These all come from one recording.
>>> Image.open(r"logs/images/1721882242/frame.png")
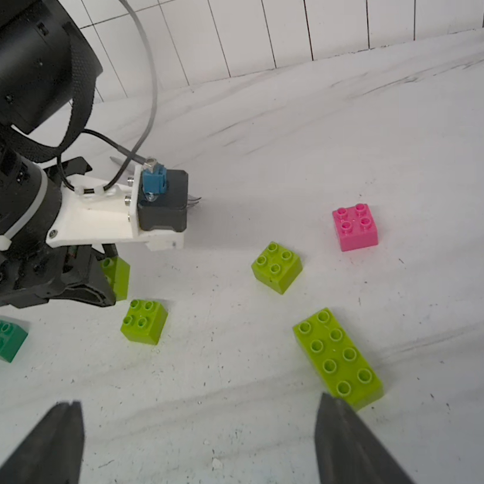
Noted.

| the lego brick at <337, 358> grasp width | 3.3 cm |
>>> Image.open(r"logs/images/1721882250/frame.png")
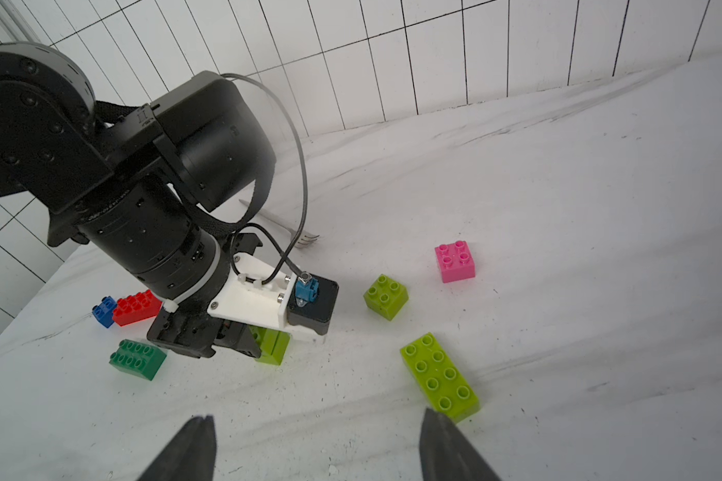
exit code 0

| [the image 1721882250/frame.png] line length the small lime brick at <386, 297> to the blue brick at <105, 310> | 40.0 cm |
